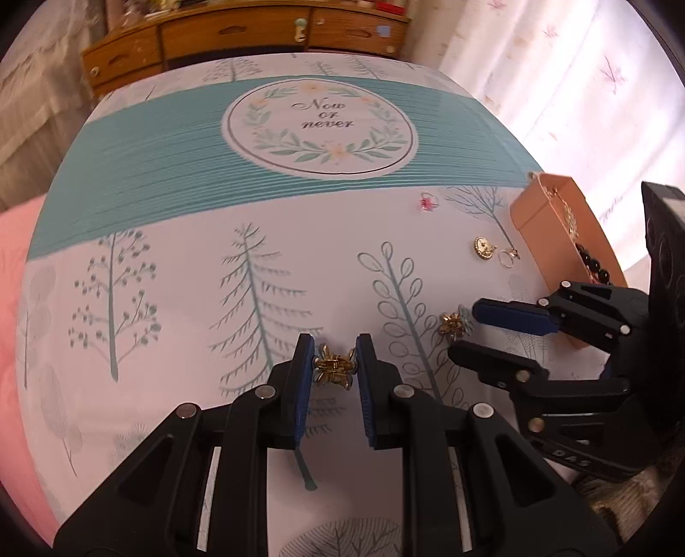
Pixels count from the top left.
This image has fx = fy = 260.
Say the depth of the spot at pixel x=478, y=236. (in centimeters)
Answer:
The spot at pixel x=478, y=236 sits about 19.8 cm away.
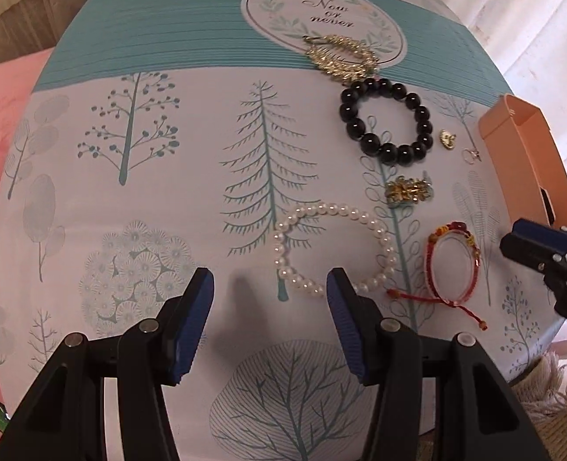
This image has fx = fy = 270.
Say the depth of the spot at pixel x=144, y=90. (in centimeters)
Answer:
The spot at pixel x=144, y=90 sits about 17.6 cm away.
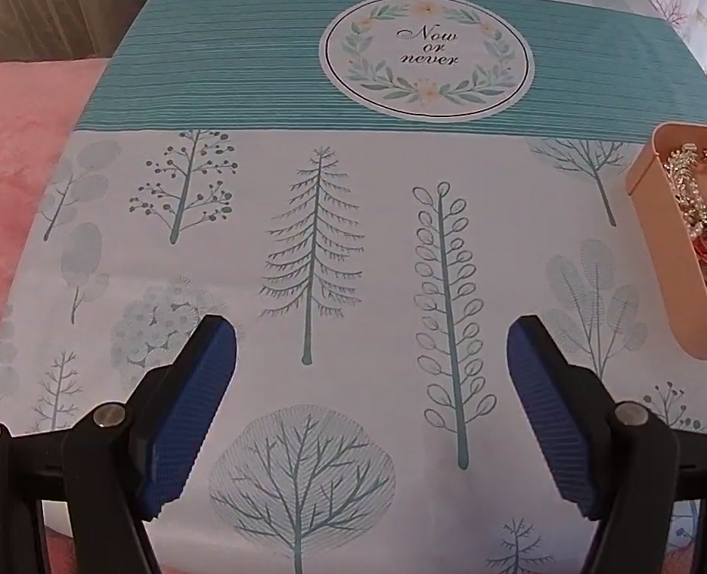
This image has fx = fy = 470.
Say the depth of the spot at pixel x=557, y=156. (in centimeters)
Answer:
The spot at pixel x=557, y=156 sits about 33.3 cm away.
